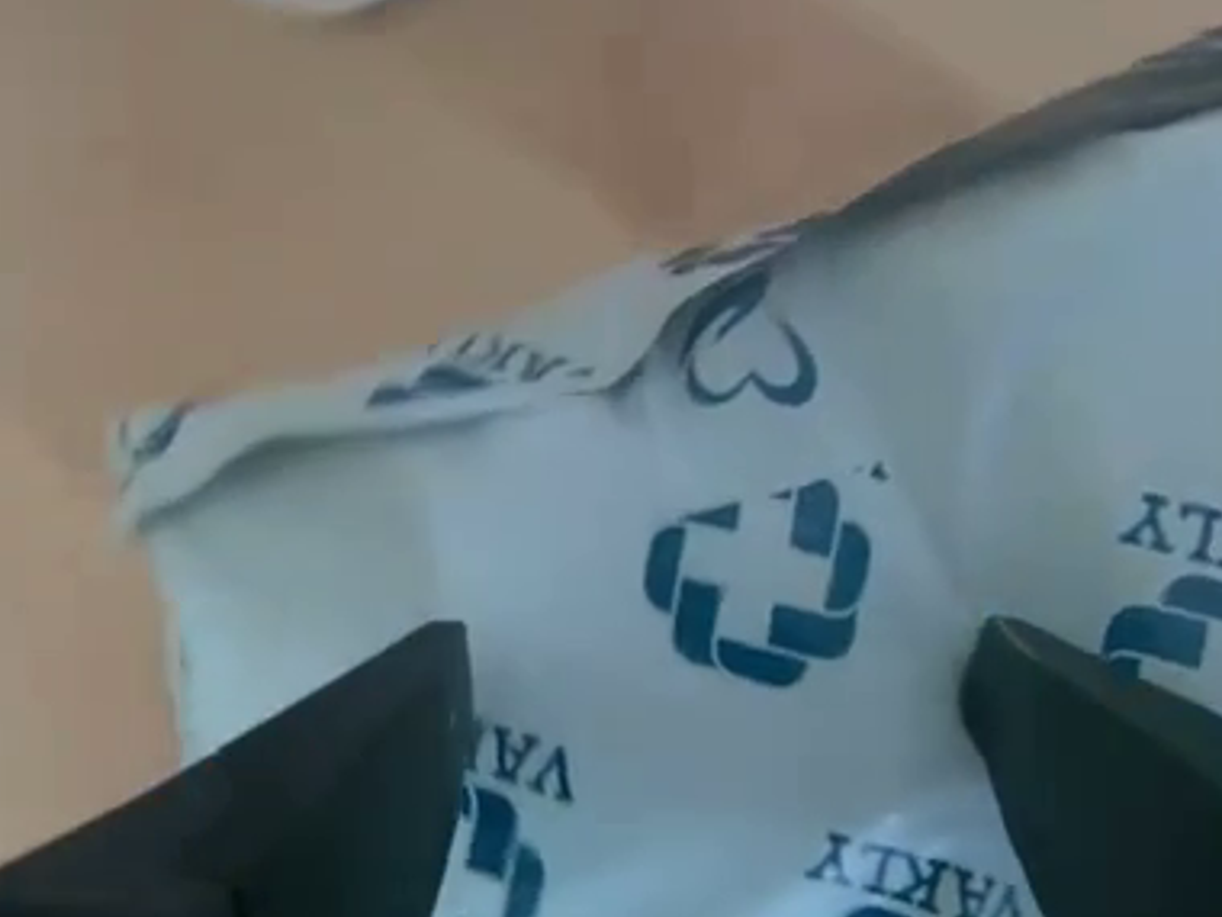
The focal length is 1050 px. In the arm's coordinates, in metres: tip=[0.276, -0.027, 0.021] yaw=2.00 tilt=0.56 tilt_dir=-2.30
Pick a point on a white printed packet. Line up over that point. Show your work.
White printed packet: pixel (1146, 381)
Spot straight below the gripper: (748, 688)
Gap right in the picture ~ 0.042 m
Gap up in the picture ~ 0.032 m
Picture right, in the arm's axes = (cos(yaw), sin(yaw)) = (cos(2.00), sin(2.00)) = (-0.416, 0.909)
Picture up, in the arm's axes = (-sin(yaw), cos(yaw)) = (-0.909, -0.416)
Move = gap right * picture right + gap up * picture up = 0.042 * (-0.416, 0.909) + 0.032 * (-0.909, -0.416) = (-0.047, 0.025) m
Target = tip + move = (0.276, -0.027) + (-0.047, 0.025) = (0.229, -0.002) m
Distance to move = sqrt((-0.047)**2 + 0.025**2) = 0.053 m
Lined up before the move (within 0.02 m)? 0.053 >= 0.02, so no
